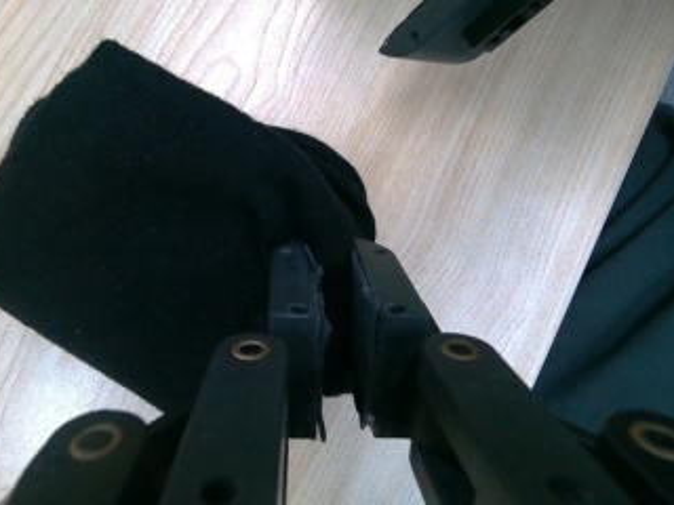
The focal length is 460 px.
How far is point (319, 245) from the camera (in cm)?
9.6
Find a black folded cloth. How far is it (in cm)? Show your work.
Position in the image: (131, 211)
Edges: (96, 367), (250, 118)
Apparent size = √((250 − 96)² + (367 − 118)²) = 293 px
Real size ≈ 6.2 cm
Depth = focal length × real size ÷ apparent size = 460 × 6.2 ÷ 293 = 9.7 cm
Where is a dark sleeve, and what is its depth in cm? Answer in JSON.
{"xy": [658, 295], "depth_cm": 20.7}
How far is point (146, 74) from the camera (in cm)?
9.9
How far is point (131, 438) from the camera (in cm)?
5.8
